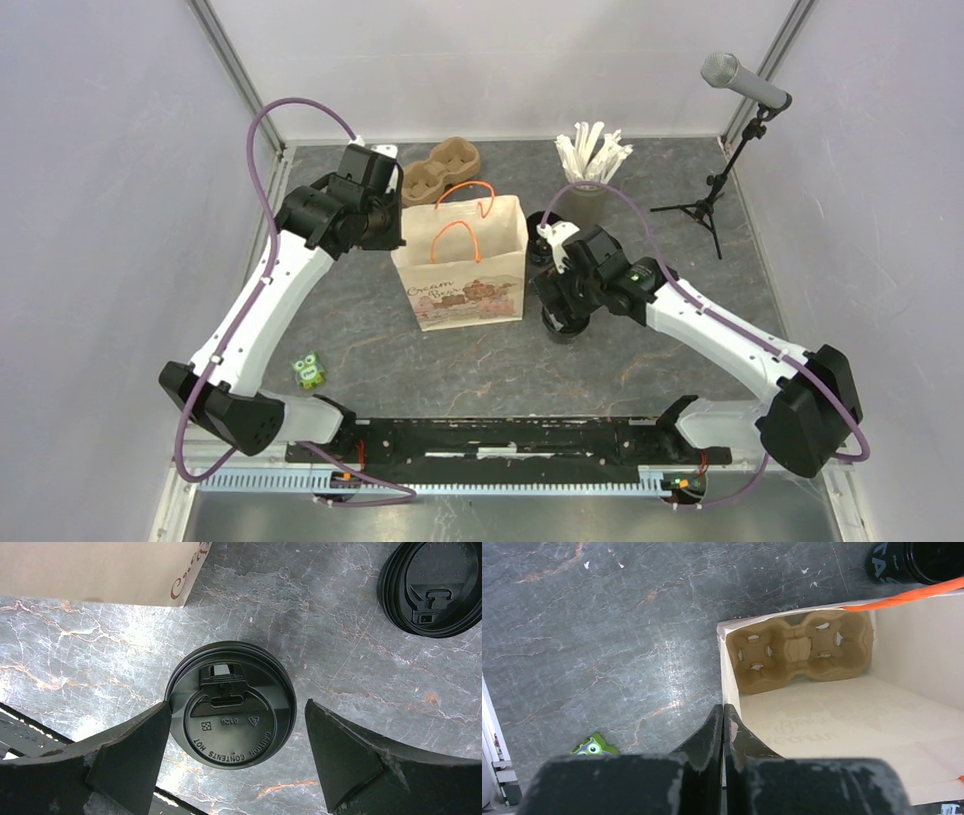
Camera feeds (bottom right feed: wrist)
farther of pixel (573,642) and pixel (836,680): Pixel (573,642)
the brown pulp carrier at pixel (800,650) depth estimate: 12.5 in
estimated 3D distance, the brown pulp carrier at pixel (800,650) to pixel (919,744): 6.7 in
pixel (803,629) depth estimate: 12.2 in
depth at pixel (721,613): 14.7 in
depth to pixel (648,598): 14.2 in
pixel (836,680) → pixel (573,642) length: 14.9 in
distance from pixel (721,613) to pixel (582,708): 10.5 in
